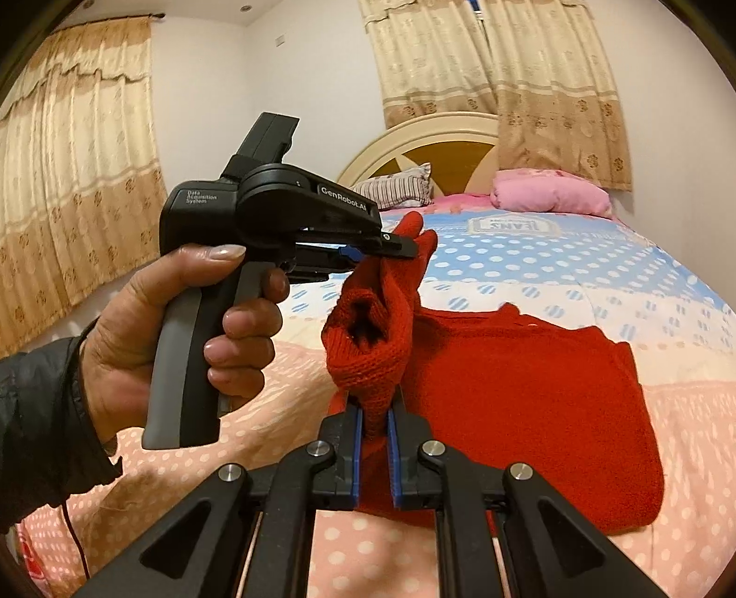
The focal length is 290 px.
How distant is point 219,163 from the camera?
1.69 meters

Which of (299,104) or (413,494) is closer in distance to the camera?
(413,494)

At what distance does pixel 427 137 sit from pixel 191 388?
1.74 metres

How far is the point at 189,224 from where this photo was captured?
110 mm

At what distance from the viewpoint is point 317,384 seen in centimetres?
29.1

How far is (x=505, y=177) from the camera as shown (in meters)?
1.23

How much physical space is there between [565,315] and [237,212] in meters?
0.38

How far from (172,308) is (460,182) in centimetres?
168.0

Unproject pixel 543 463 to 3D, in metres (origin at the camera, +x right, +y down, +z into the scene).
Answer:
(0.117, 0.107, 0.142)

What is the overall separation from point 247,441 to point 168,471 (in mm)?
92

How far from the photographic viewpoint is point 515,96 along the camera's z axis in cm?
112.1

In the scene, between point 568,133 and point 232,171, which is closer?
point 232,171

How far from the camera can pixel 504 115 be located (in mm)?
1200

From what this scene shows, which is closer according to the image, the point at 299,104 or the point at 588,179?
the point at 588,179

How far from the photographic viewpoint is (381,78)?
1.42 meters

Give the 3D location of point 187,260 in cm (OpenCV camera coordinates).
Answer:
(-8.1, -1.8, 11.1)

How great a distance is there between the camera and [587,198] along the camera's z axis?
0.87m
